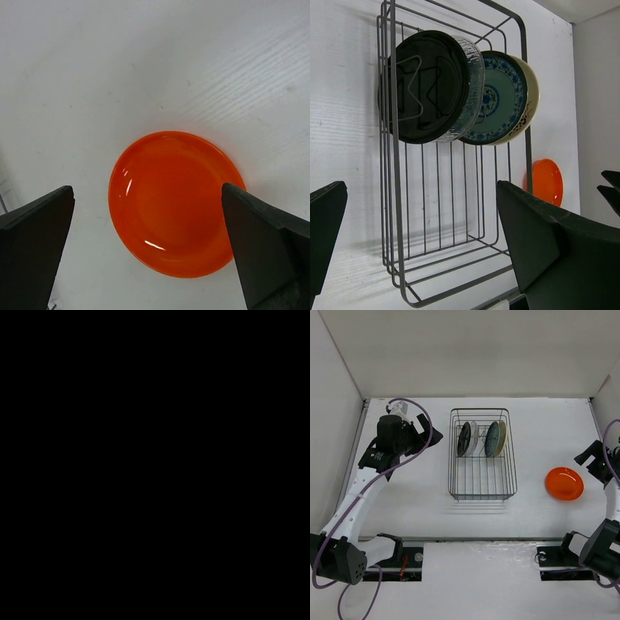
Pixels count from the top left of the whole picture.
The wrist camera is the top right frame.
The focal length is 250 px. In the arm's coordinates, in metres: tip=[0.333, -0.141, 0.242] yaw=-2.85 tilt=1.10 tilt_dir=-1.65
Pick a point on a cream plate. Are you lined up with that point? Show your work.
Cream plate: at (531, 80)
Spot straight below the gripper: (325, 184)
Offset right in the image ≈ 0.256 m
Offset up in the image ≈ 0.154 m
Image right, in the arm's axes = (cos(yaw), sin(yaw)) = (cos(-2.85), sin(-2.85)) = (-0.958, -0.287)
Image up, in the arm's axes = (-sin(yaw), cos(yaw)) = (0.287, -0.958)
Move = offset right × image right + offset up × image up = 0.256 × (-0.958, -0.287) + 0.154 × (0.287, -0.958) = (-0.201, -0.221) m
Goal = tip + move = (0.333, -0.141) + (-0.201, -0.221) = (0.132, -0.362) m
Distance to move = √((-0.201)² + (-0.221)²) = 0.299 m
Lined up (within 0.02 m)? 0.299 ≥ 0.02, so no
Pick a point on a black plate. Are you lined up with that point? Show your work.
Black plate: at (424, 87)
Spot straight below the gripper: (325, 184)
Offset right in the image ≈ 0.098 m
Offset up in the image ≈ 0.126 m
Image right, in the arm's axes = (cos(yaw), sin(yaw)) = (cos(-2.85), sin(-2.85)) = (-0.958, -0.287)
Image up, in the arm's axes = (-sin(yaw), cos(yaw)) = (0.287, -0.958)
Move = offset right × image right + offset up × image up = 0.098 × (-0.958, -0.287) + 0.126 × (0.287, -0.958) = (-0.058, -0.149) m
Goal = tip + move = (0.333, -0.141) + (-0.058, -0.149) = (0.275, -0.290) m
Distance to move = √((-0.058)² + (-0.149)²) = 0.160 m
Lined up (within 0.02 m)? 0.160 ≥ 0.02, so no
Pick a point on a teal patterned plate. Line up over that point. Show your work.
Teal patterned plate: at (495, 97)
Spot straight below the gripper: (325, 184)
Offset right in the image ≈ 0.233 m
Offset up in the image ≈ 0.138 m
Image right, in the arm's axes = (cos(yaw), sin(yaw)) = (cos(-2.85), sin(-2.85)) = (-0.958, -0.287)
Image up, in the arm's axes = (-sin(yaw), cos(yaw)) = (0.287, -0.958)
Move = offset right × image right + offset up × image up = 0.233 × (-0.958, -0.287) + 0.138 × (0.287, -0.958) = (-0.184, -0.199) m
Goal = tip + move = (0.333, -0.141) + (-0.184, -0.199) = (0.149, -0.340) m
Distance to move = √((-0.184)² + (-0.199)²) = 0.271 m
Lined up before moving (within 0.02 m)? 0.271 ≥ 0.02, so no
